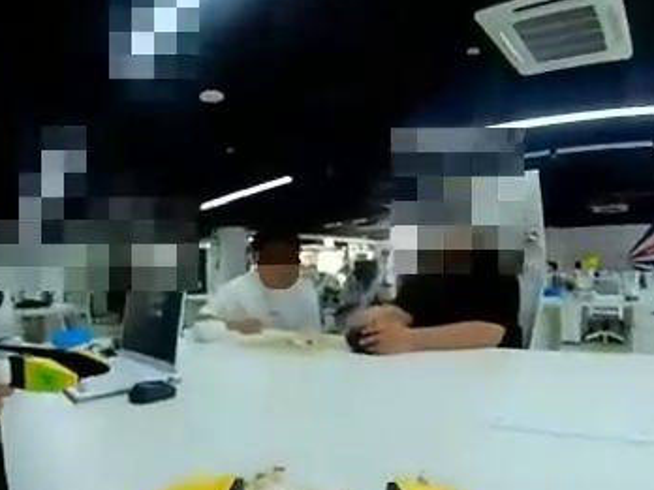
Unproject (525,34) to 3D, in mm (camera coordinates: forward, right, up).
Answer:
(2073, 1271, 1400)

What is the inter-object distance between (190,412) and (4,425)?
34.8 centimetres

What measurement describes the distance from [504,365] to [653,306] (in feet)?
8.102

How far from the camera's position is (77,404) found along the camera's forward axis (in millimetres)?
605

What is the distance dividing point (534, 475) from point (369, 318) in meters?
0.820

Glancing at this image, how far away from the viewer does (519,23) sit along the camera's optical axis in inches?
77.73

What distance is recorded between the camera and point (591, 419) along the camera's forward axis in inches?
18.08

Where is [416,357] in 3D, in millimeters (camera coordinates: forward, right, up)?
(1036, 247, -305)

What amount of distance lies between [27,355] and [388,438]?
0.451 m

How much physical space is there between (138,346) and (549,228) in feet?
16.714

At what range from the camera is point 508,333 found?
1175 mm

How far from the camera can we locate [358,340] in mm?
1140

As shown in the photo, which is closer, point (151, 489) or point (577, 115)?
point (151, 489)

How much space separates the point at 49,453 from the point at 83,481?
11.2 centimetres

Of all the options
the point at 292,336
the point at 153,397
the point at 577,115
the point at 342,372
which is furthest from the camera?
the point at 577,115

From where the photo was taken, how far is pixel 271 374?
2.950 ft

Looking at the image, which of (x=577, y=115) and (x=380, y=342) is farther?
(x=577, y=115)

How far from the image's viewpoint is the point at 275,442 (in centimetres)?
48.8

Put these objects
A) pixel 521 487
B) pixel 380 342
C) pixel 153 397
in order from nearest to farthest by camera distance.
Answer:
pixel 521 487 < pixel 153 397 < pixel 380 342

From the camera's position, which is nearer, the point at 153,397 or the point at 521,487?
the point at 521,487

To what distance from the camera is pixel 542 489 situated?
30.4cm

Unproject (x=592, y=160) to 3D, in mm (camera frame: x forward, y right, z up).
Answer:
(4563, 3696, 1302)

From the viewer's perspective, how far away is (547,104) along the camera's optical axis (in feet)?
10.914
